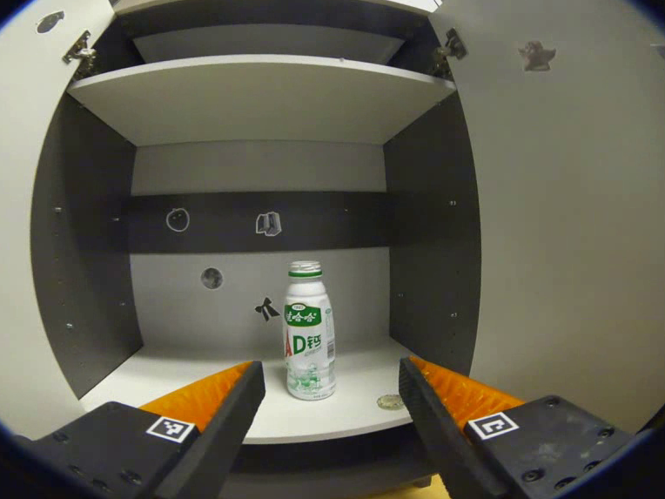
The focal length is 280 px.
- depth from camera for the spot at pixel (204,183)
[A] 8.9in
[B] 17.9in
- B
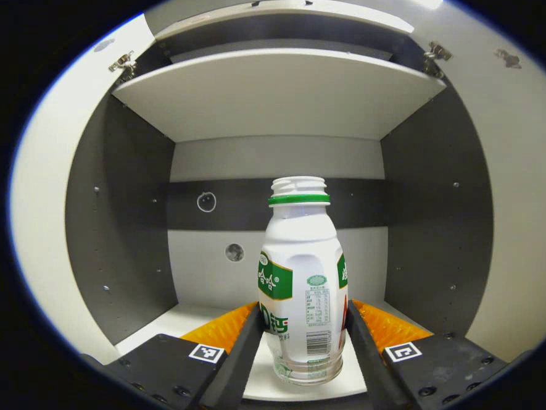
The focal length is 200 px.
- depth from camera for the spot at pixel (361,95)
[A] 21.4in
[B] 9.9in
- B
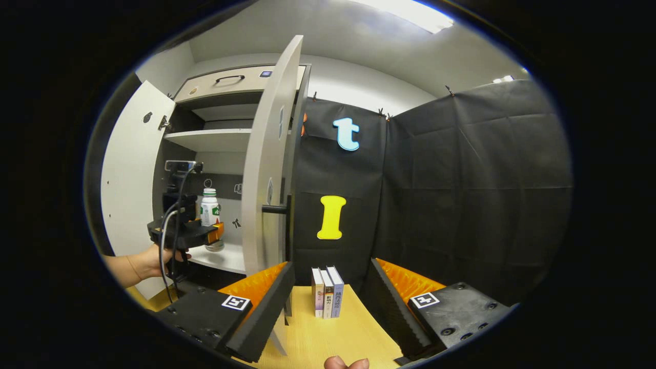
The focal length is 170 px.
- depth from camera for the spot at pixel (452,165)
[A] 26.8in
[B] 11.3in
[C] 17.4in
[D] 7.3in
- A
